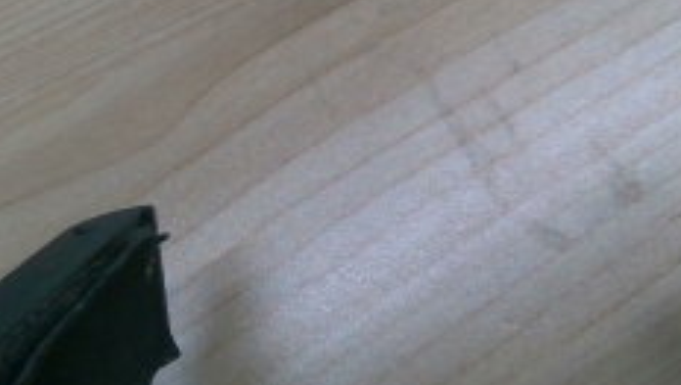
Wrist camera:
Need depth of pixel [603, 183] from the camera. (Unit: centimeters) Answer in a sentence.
Pixel [603, 183] lies at roughly 11.4 cm from the camera.
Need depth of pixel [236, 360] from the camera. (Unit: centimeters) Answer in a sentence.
Pixel [236, 360] lies at roughly 11.3 cm from the camera.
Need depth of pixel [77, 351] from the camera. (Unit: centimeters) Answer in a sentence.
Pixel [77, 351] lies at roughly 7.0 cm from the camera.
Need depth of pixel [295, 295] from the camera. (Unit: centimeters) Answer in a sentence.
Pixel [295, 295] lies at roughly 11.5 cm from the camera.
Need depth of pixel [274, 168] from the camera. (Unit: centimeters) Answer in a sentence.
Pixel [274, 168] lies at roughly 12.2 cm from the camera.
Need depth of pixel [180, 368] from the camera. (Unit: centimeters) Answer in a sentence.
Pixel [180, 368] lies at roughly 11.4 cm from the camera.
